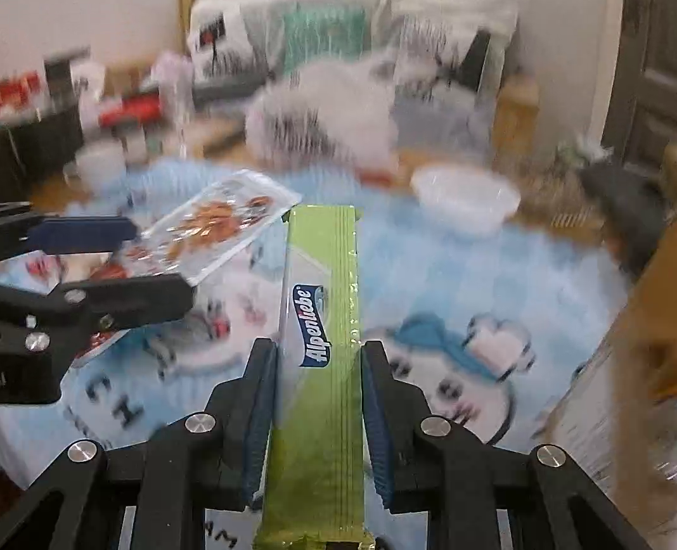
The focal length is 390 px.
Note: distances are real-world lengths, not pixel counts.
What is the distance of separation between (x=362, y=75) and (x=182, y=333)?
0.406 metres

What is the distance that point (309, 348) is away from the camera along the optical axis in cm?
12.0

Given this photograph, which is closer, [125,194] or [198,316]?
[198,316]

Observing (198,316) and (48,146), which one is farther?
(48,146)

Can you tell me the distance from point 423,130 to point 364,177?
741 millimetres

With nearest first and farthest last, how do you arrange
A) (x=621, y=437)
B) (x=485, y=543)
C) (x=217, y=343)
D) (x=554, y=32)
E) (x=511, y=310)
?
(x=485, y=543) → (x=621, y=437) → (x=217, y=343) → (x=511, y=310) → (x=554, y=32)

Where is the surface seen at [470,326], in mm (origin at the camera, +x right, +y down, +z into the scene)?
(119, 47, 337)

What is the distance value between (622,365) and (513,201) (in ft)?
1.133

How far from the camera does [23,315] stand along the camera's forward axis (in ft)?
0.232

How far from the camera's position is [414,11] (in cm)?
136.2

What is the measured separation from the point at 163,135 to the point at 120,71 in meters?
1.423

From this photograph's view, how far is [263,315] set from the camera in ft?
1.116

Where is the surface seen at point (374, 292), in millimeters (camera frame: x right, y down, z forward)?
(34, 17, 370)

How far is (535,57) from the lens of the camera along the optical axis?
134.9 cm

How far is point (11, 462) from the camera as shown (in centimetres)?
18.6

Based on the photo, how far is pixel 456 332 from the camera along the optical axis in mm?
330

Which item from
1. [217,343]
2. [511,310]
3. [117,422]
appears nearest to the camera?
[117,422]

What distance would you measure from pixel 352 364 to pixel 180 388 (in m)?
0.205

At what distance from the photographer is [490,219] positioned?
1.435 ft

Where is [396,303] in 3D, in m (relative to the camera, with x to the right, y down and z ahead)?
(0.054, 0.026, 0.359)

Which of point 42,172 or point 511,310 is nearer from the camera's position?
point 511,310

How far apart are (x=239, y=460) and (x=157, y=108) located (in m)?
0.927

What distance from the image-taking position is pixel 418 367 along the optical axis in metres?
0.299
